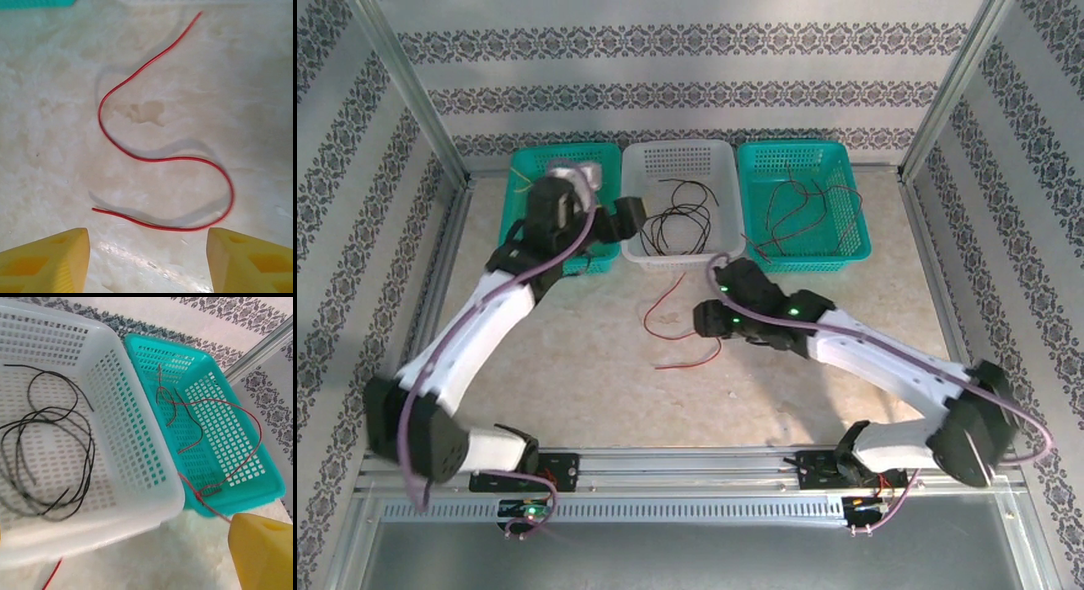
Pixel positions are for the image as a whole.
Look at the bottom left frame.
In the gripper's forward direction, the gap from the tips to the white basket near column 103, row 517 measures 0.23 metres.
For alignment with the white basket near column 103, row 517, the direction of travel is left.
